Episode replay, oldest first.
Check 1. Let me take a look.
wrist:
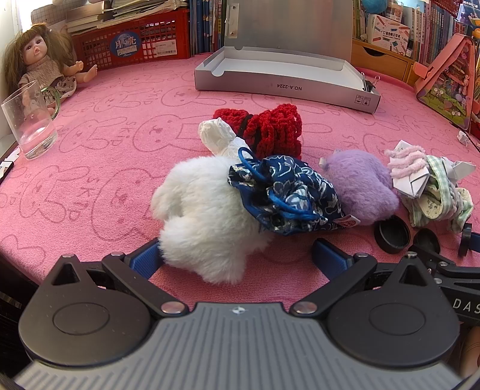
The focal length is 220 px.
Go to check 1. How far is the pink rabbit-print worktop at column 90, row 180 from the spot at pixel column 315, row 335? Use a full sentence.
A string stretched from the pink rabbit-print worktop at column 90, row 180 to the spot at pixel column 315, row 335 would measure 23.2 cm.
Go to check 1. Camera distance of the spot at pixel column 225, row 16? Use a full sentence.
In camera coordinates, the spot at pixel column 225, row 16 has a depth of 44.1 cm.
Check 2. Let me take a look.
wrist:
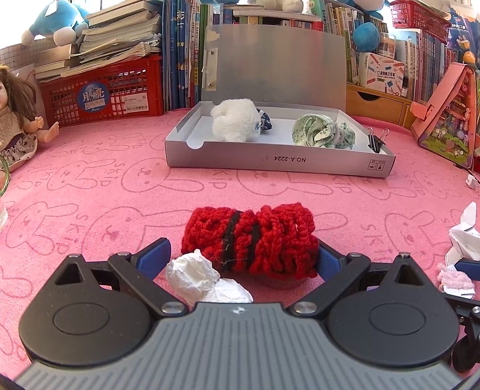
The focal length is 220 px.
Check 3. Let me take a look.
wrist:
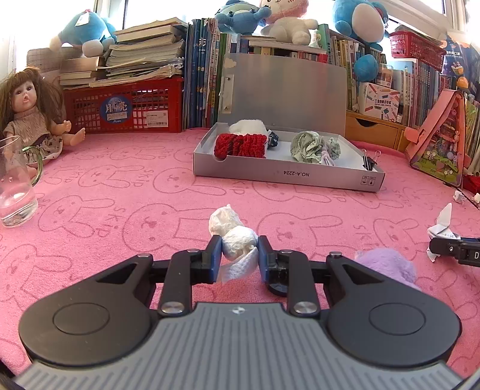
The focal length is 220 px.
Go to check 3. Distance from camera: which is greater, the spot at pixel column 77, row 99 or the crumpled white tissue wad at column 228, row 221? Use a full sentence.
As for the spot at pixel column 77, row 99 and the crumpled white tissue wad at column 228, row 221, the farther away is the spot at pixel column 77, row 99.
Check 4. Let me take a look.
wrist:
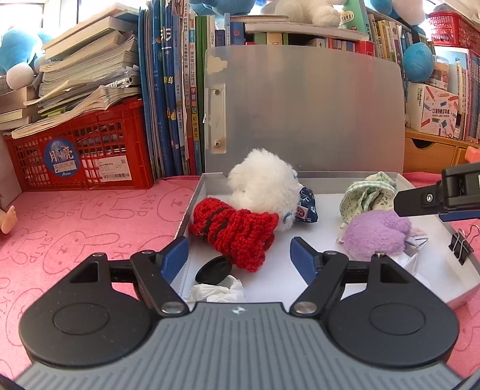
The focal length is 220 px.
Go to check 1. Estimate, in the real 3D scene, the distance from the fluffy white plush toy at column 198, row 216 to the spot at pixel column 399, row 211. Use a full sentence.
A string stretched from the fluffy white plush toy at column 198, row 216 to the spot at pixel column 399, row 211 would measure 18.4 cm.
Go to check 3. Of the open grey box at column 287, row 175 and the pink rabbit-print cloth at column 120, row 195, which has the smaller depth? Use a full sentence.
In the comparison between the open grey box at column 287, row 175 and the pink rabbit-print cloth at column 120, row 195, the closer to the camera is the pink rabbit-print cloth.
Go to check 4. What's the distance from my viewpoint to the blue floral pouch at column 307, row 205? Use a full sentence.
As far as I can tell, the blue floral pouch at column 307, row 205 is 23.8 cm from the camera.
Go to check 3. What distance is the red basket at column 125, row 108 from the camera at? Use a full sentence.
From the lens, the red basket at column 125, row 108 is about 50.5 cm away.
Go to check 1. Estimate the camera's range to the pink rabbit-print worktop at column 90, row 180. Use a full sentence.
Looking through the camera, the pink rabbit-print worktop at column 90, row 180 is about 19.4 cm away.
